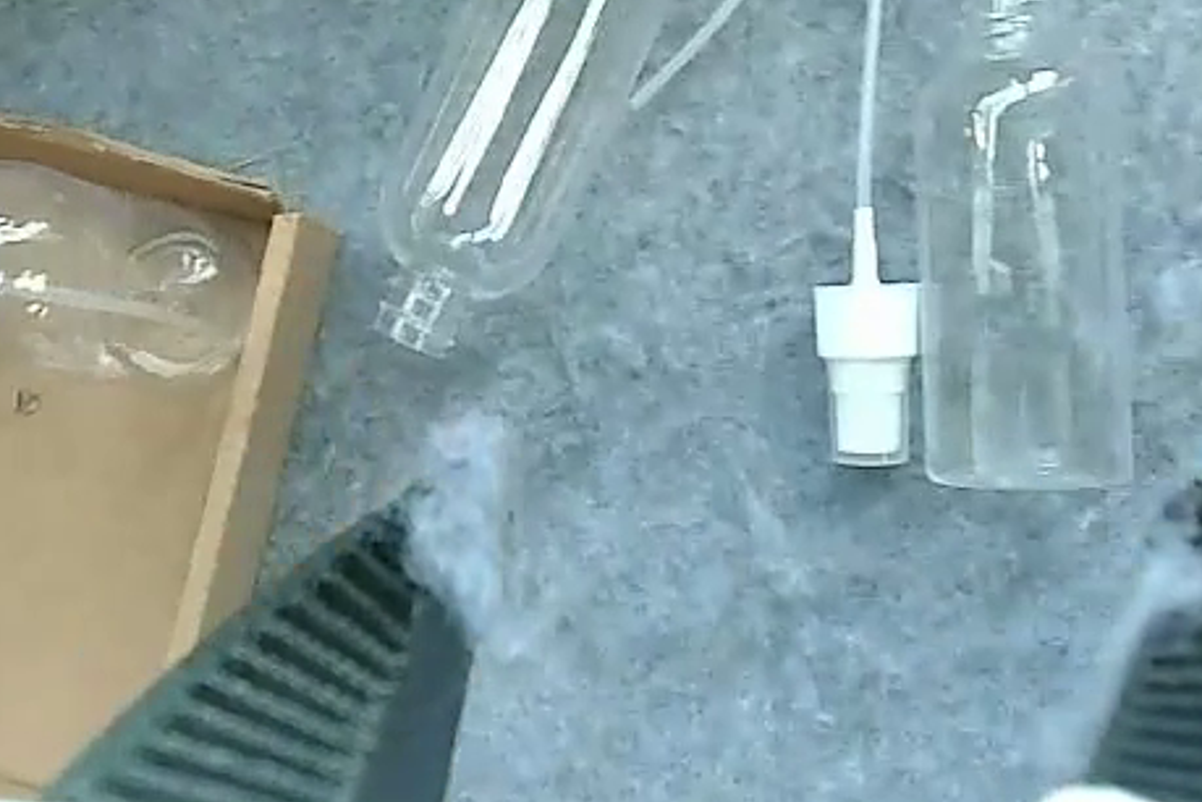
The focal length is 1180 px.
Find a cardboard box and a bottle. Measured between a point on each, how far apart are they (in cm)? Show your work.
Cardboard box: pixel (58, 533), depth ≈ 29.2 cm
Bottle: pixel (1019, 148), depth ≈ 27.7 cm
Difference across the image ≈ 24.8 cm
Depth difference = 29.2 - 27.7 = 1.5 cm
Total distance = √(difference across the image² + depth difference²) = √(24.8² + 1.5²) = 24.8 cm
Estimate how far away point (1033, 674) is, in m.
0.271
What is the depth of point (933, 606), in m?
0.274
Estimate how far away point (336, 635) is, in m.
0.104
